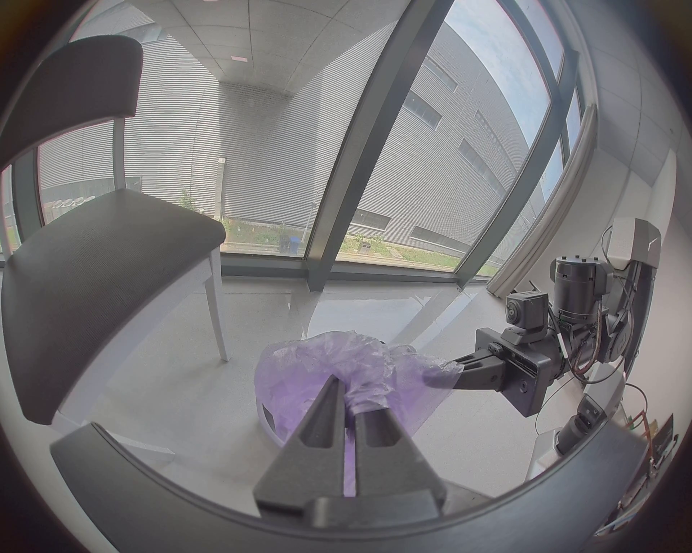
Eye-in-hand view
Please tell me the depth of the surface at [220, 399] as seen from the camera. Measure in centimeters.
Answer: 38.8cm
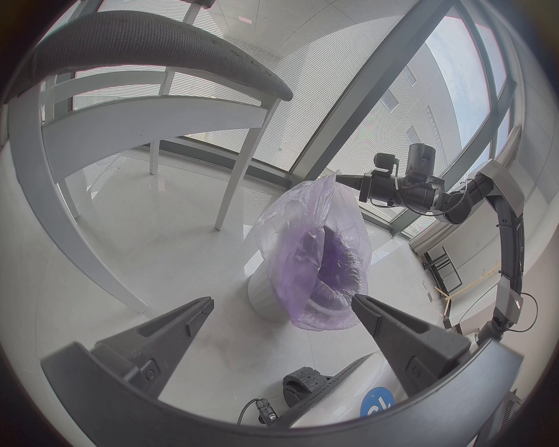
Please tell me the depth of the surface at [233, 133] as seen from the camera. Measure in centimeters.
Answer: 64.0cm
